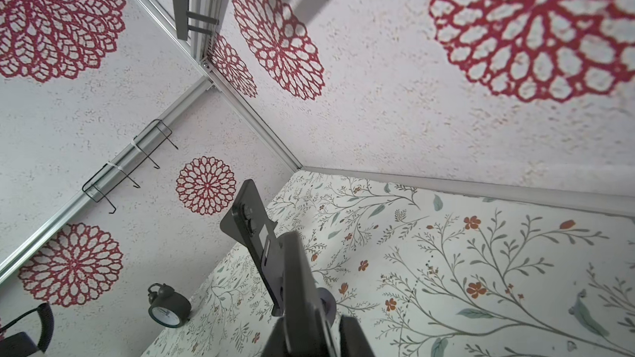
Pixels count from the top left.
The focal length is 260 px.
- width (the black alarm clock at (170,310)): 11.7 cm
